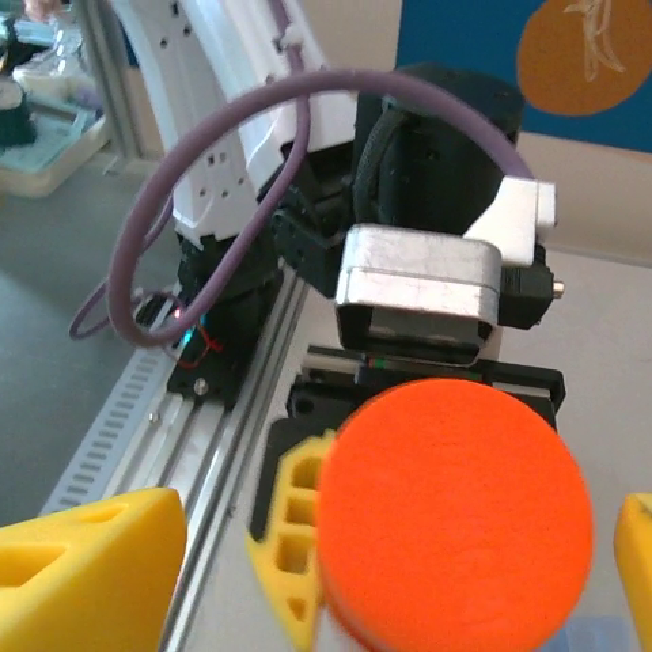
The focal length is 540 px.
How far the fingers are from the orange cap at (454, 516)? Report lengths in m. Roughly is fine. Approx. 0.01 m
